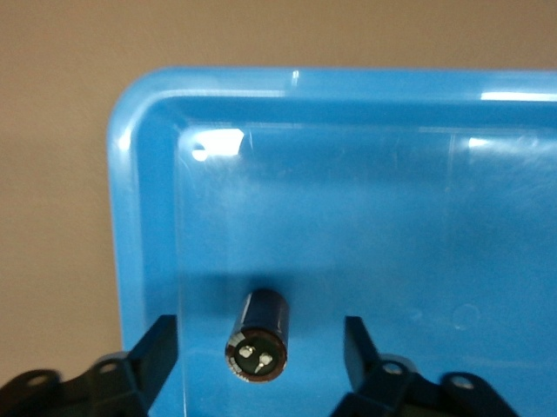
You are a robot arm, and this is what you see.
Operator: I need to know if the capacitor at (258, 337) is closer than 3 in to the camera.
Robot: no
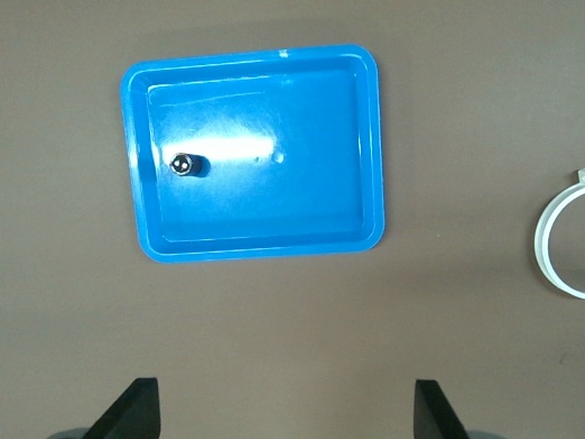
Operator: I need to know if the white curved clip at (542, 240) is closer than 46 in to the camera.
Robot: yes
